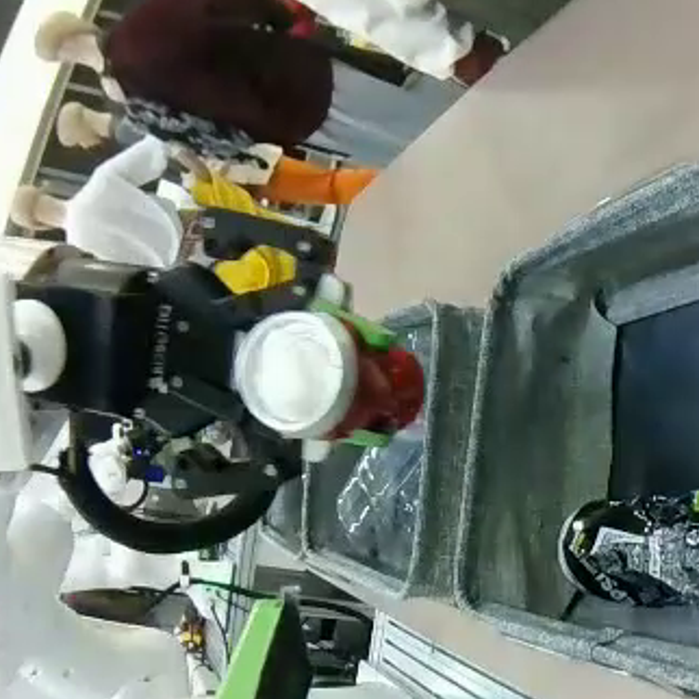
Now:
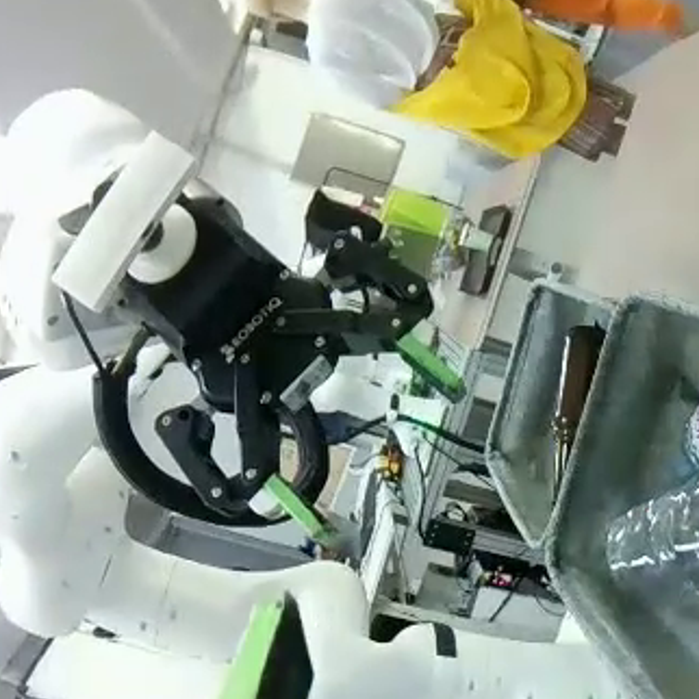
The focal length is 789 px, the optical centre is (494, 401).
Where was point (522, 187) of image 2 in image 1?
hidden
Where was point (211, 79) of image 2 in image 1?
out of view
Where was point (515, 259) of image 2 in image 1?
hidden
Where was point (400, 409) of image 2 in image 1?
[191, 573]
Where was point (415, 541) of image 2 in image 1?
out of view
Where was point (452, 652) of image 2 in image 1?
out of view
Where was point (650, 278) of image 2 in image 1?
hidden
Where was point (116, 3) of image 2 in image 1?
out of view
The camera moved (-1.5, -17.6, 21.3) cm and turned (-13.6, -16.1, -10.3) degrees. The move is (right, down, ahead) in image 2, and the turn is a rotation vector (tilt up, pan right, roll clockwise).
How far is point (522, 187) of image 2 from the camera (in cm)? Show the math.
Same point in image 1: hidden, so can't triangulate
Depth ≈ 226.1 cm
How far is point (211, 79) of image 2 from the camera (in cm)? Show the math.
Same point in image 1: out of view, so can't triangulate
Depth ≈ 463.3 cm
